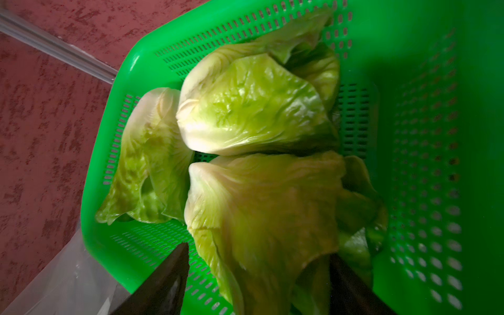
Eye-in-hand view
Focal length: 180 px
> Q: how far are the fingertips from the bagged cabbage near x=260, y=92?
roughly 93 mm
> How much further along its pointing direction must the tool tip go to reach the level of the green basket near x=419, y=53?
75 mm forward.
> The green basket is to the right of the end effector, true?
yep
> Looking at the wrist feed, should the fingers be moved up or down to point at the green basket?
Looks like up.
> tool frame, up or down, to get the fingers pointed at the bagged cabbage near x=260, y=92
Move the gripper up.
